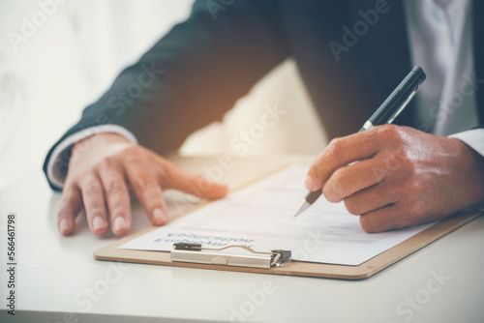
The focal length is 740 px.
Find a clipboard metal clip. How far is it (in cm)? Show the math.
Pixel: (228, 258)
Edges: (170, 252), (289, 260)
Apparent span = √((289 - 170)² + (260 - 252)²) = 119 px
Physical span ≈ 8.6 cm
Distance = focal length × physical span / apparent span = 740 × 8.6 / 119 = 53.5 cm
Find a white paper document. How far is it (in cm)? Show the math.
Pixel: (276, 223)
Edges: (119, 247), (427, 226)
Apparent span = √((427 - 119)² + (247 - 226)²) = 309 px
Physical span ≈ 25.3 cm
Distance = focal length × physical span / apparent span = 740 × 25.3 / 309 = 60.6 cm
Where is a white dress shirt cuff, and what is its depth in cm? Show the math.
Pixel: (73, 140)
Edges: (47, 168), (120, 126)
Apparent span = √((120 - 47)² + (168 - 126)²) = 84 px
Physical span ≈ 8.5 cm
Distance = focal length × physical span / apparent span = 740 × 8.5 / 84 = 74.9 cm
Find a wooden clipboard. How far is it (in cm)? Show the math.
Pixel: (297, 265)
Edges: (94, 256), (480, 213)
Apparent span = √((480 - 94)² + (256 - 213)²) = 388 px
Physical span ≈ 28.7 cm
Distance = focal length × physical span / apparent span = 740 × 28.7 / 388 = 54.7 cm
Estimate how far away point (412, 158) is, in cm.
59.3
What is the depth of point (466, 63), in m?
0.797
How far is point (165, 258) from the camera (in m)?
0.553
